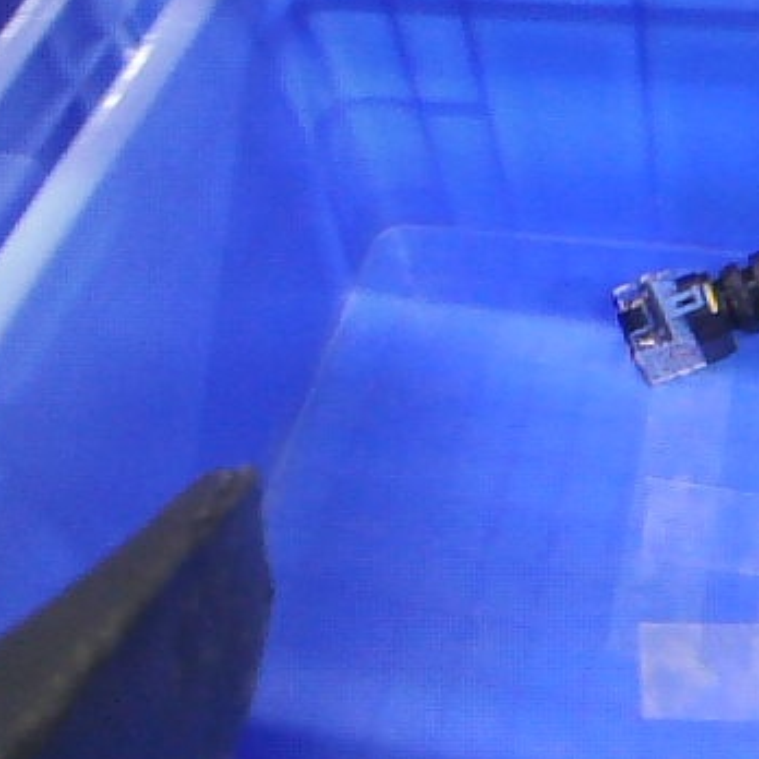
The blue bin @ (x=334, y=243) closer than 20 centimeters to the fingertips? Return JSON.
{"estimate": false}
